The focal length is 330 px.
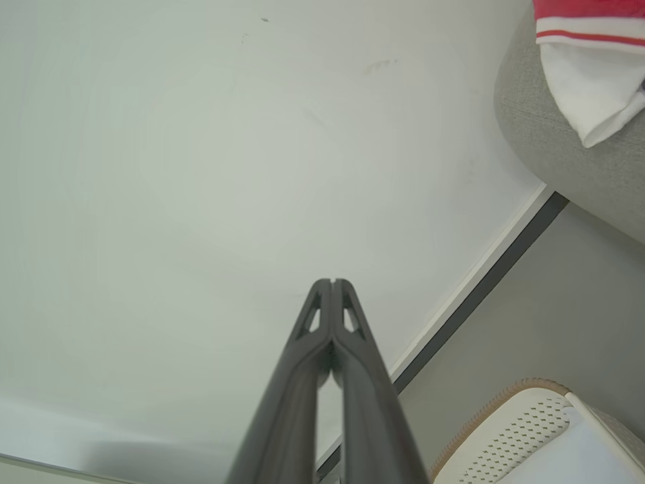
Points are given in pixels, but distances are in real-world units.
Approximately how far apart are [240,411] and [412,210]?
0.681 metres

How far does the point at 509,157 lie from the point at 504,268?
9.04 inches

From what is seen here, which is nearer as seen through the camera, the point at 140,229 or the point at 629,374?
the point at 629,374

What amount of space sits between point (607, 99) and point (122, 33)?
55.3cm

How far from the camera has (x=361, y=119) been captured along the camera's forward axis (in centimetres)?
52.3

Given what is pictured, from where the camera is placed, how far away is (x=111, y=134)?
51.7 centimetres

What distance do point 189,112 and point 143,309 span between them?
40.9cm

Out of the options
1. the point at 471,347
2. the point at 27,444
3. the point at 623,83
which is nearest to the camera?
the point at 623,83

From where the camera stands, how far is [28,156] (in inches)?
20.59

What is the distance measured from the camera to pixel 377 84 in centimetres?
50.1

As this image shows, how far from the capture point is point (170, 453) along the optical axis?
0.927 meters

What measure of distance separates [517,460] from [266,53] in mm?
694

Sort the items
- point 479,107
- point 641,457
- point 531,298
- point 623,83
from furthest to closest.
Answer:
1. point 531,298
2. point 479,107
3. point 641,457
4. point 623,83

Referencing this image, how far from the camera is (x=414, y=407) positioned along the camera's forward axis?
762mm

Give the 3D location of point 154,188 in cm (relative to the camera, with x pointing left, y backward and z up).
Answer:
(28.1, -56.0, 8.8)

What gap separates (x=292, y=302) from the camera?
2.230ft

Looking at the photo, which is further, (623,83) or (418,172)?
(418,172)

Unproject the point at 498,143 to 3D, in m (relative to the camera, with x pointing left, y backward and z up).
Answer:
(-0.292, -0.548, 0.165)

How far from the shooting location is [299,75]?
0.492 meters

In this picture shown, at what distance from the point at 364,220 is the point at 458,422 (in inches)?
17.91

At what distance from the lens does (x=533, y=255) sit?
625mm

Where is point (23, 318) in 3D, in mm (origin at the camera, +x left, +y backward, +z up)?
(625, -670, -160)

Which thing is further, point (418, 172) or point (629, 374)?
point (418, 172)
